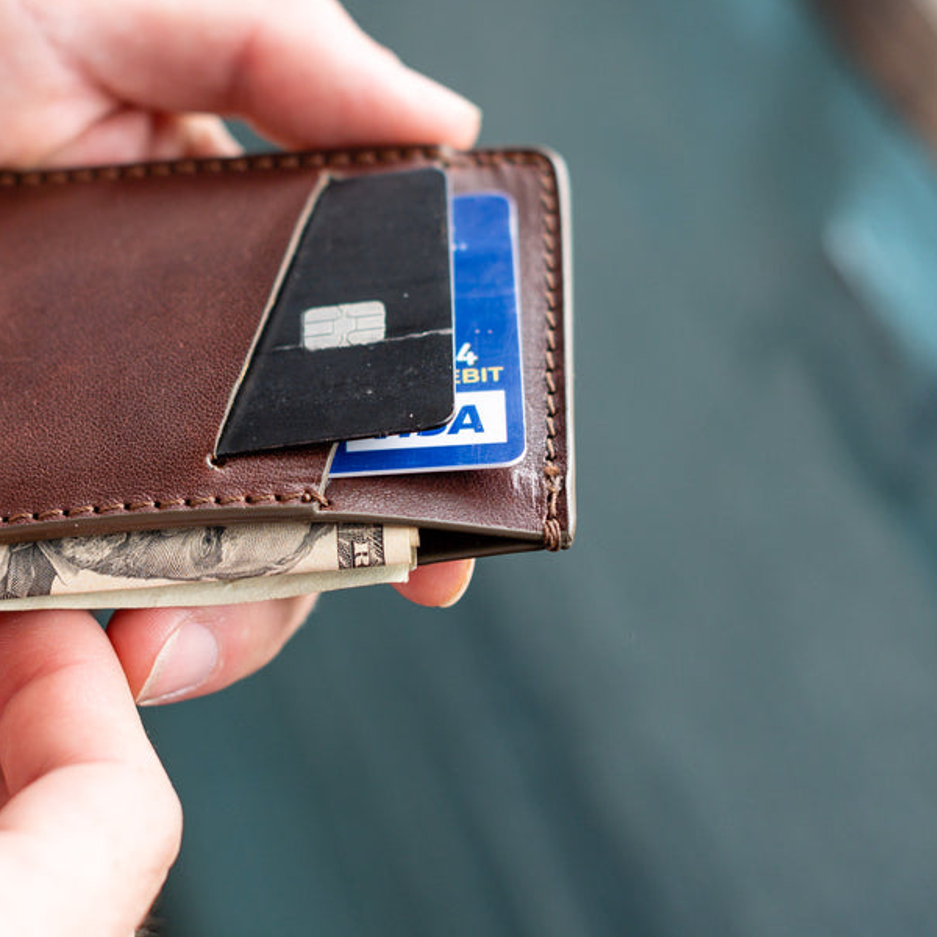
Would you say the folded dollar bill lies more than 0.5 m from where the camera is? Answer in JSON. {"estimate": false}
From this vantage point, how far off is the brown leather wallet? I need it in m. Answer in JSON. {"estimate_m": 0.297}
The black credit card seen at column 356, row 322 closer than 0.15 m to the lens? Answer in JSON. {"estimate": false}
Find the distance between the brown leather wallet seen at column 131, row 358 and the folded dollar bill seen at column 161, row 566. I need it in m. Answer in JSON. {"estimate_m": 0.031}
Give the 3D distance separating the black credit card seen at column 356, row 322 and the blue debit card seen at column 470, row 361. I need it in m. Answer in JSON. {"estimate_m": 0.016}
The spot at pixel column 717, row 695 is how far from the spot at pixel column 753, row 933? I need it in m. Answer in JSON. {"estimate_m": 0.050}
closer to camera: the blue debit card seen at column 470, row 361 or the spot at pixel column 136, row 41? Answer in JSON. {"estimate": "blue debit card seen at column 470, row 361"}
